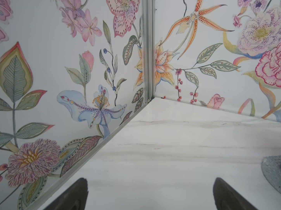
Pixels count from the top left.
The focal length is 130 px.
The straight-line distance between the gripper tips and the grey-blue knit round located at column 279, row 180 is 0.29 metres.
